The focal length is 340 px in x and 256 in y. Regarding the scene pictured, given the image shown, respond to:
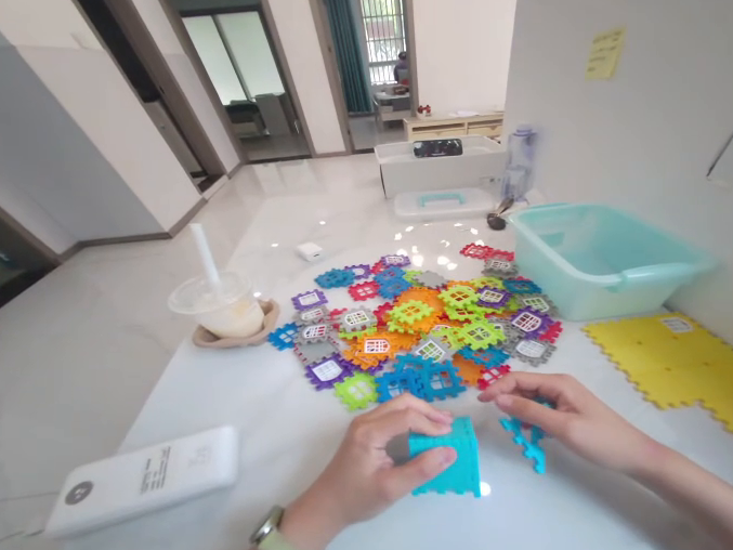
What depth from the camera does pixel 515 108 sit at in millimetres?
756

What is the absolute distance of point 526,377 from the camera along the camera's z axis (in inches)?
11.13

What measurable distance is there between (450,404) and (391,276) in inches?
11.29

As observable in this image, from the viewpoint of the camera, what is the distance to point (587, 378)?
36.3cm

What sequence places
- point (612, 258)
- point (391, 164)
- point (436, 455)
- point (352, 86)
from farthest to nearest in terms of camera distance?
point (352, 86)
point (391, 164)
point (612, 258)
point (436, 455)

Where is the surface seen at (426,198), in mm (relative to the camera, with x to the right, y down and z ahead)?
(164, -268, 866)

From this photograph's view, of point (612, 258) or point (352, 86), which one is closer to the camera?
point (612, 258)

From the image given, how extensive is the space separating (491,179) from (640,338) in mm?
674

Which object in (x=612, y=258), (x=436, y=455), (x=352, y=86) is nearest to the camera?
(x=436, y=455)

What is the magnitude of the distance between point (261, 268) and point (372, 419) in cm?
48.8

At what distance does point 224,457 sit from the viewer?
13.64 inches

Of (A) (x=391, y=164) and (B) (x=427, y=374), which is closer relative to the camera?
(B) (x=427, y=374)

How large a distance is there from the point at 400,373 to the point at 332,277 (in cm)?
27.9

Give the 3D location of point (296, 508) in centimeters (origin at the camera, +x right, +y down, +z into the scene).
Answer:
(-5.2, 24.0, 27.1)

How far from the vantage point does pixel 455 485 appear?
0.838 feet

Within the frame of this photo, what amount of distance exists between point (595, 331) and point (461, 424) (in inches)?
10.59

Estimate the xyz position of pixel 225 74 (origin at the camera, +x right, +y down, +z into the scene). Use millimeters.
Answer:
(-2461, -4734, 6220)

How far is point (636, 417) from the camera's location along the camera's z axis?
317 mm

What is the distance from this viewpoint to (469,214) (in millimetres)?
799

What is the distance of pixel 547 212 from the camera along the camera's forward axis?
1.703 ft

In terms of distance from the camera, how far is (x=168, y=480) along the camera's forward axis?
0.333m

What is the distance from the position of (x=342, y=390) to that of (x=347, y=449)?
0.463 feet
